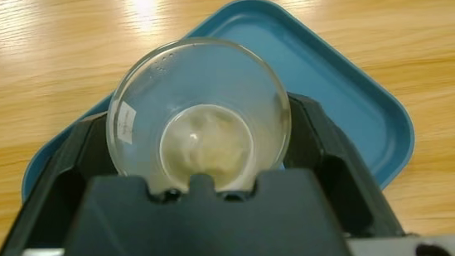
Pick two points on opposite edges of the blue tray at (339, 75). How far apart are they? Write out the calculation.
Real size ≈ 16.9 cm
Opposite edges: (218, 10), (410, 157)
Size in the image = √((410 − 218)² + (157 − 10)²) = 242 px
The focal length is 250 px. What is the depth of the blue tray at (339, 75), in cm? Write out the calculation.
Distance = focal length × real size / size in the image = 250 × 16.9 / 242 = 17.5 cm
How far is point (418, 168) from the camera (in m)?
0.163
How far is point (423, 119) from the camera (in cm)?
17.1
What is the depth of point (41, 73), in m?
0.213
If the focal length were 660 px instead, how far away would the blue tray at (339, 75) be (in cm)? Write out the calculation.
Distance = focal length × real size / size in the image = 660 × 16.9 / 242 = 46.1 cm
